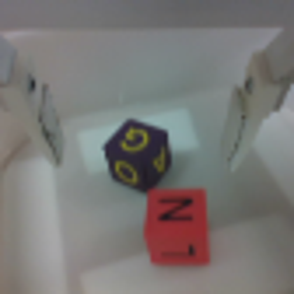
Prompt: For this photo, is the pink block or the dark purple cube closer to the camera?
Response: The pink block sits closer.

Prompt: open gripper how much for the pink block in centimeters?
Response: Approximately 3.1 cm.

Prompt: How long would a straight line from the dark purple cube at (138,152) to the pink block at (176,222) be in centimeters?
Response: I'd say 5.7 cm.

